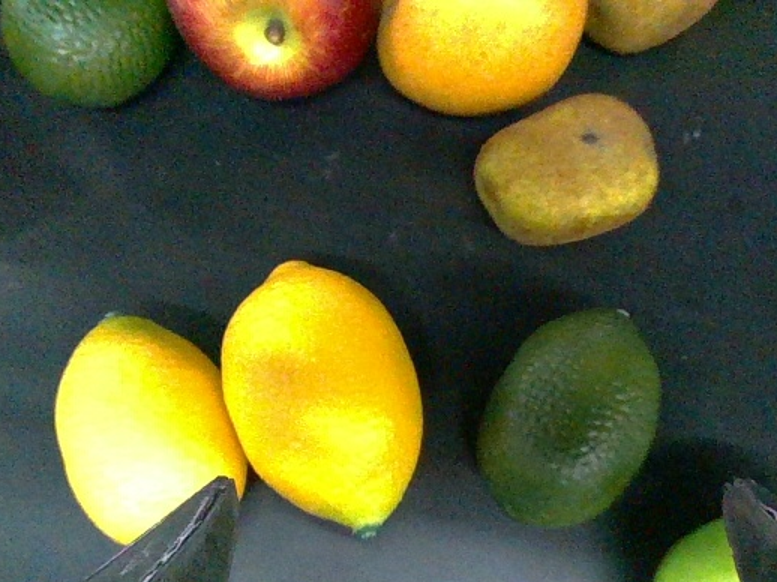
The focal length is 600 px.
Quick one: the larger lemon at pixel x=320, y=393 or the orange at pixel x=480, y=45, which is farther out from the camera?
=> The orange.
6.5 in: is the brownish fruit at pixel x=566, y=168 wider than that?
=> Nope.
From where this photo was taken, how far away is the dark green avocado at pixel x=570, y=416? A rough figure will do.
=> 8 in.
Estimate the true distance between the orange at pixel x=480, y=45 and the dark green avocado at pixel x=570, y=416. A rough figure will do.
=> 6 in.
